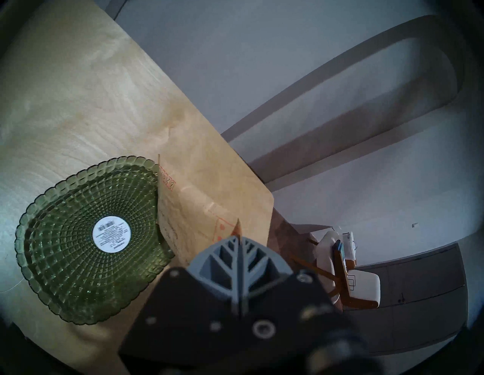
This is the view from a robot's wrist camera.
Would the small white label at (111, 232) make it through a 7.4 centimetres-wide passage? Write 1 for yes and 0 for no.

1

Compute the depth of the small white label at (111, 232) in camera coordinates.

0.211 metres from the camera.

